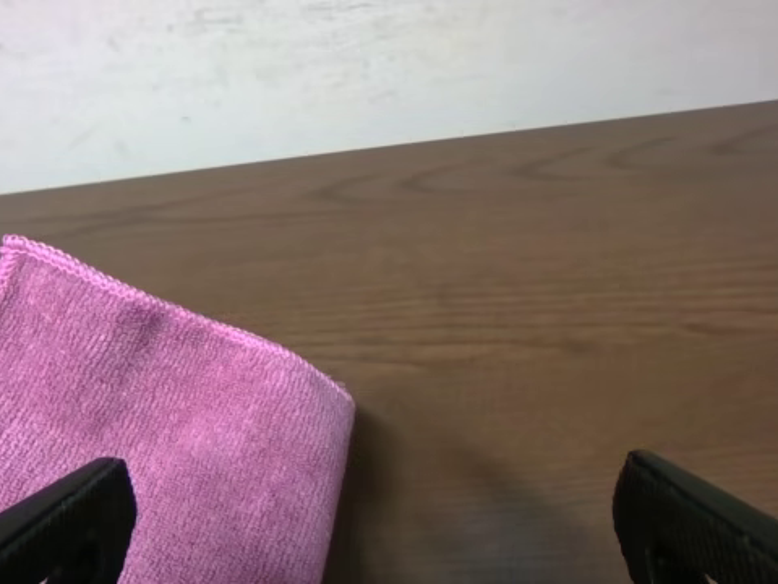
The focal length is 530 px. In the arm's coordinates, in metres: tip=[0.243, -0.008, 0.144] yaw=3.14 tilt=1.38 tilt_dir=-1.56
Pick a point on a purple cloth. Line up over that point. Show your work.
Purple cloth: pixel (44, 372)
Spot straight below the gripper: below the picture
Gap right in the picture ≈ -0.107 m
Gap up in the picture ≈ 0.064 m
Picture right, in the arm's axes = (cos(yaw), sin(yaw)) = (cos(3.14), sin(3.14)) = (-1.000, 0.002)
Picture up, in the arm's axes = (-sin(yaw), cos(yaw)) = (-0.002, -1.000)
Move = gap right * picture right + gap up * picture up = -0.107 * (-1.000, 0.002) + 0.064 * (-0.002, -1.000) = (0.107, -0.064) m
New position = tip + move = (0.243, -0.008) + (0.107, -0.064) = (0.350, -0.072) m
Distance to move = sqrt(0.107^2 + (-0.064)^2) = 0.125 m
Lined up already (within 0.02 m)? 0.125 >= 0.02, so no
